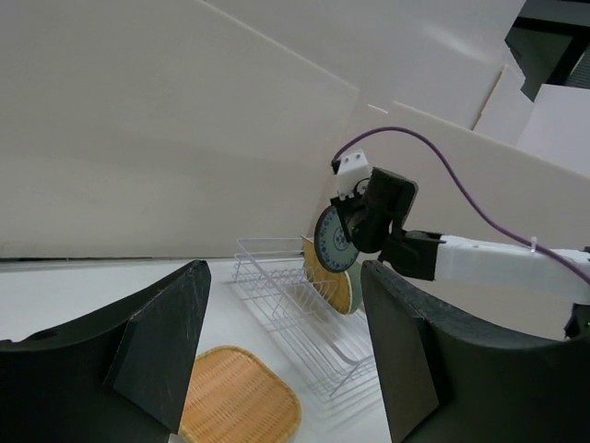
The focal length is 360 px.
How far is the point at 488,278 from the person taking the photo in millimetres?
452

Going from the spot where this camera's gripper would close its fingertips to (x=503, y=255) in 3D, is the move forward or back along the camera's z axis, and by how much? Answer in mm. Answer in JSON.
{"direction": "forward", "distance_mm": 297}

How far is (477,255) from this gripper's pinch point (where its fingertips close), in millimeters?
382

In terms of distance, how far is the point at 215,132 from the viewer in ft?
2.707

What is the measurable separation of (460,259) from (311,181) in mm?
694

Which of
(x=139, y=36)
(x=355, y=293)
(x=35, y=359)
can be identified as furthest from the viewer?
(x=355, y=293)

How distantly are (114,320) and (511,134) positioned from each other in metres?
2.346

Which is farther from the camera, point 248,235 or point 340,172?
point 248,235

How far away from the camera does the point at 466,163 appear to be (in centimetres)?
86.8

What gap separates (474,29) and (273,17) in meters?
0.909

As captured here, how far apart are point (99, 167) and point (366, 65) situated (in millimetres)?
771

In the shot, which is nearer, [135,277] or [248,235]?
[135,277]

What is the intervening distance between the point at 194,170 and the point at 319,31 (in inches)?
18.27

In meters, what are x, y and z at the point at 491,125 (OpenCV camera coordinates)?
(0.975, -0.510, 1.796)

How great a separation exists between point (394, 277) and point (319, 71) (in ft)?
2.986

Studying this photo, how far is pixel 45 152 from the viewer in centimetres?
63.3

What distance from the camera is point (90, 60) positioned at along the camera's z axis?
610mm

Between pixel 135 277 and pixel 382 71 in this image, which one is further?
pixel 382 71

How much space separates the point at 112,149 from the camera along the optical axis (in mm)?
702

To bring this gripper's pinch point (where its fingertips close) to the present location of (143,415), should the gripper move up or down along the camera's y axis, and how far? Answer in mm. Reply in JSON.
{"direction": "down", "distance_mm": 30}

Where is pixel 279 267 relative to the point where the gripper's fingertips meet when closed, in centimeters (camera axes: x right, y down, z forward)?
(-4.7, 10.4, 92.4)

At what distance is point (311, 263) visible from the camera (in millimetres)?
983

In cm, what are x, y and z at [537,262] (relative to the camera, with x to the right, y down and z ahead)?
(29.4, 4.4, 43.7)

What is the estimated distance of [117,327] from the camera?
79 millimetres

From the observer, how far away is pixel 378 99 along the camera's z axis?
1.154m

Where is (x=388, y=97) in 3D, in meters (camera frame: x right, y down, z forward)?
(0.298, -0.424, 1.180)

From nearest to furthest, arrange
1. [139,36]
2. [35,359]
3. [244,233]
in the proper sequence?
1. [35,359]
2. [139,36]
3. [244,233]
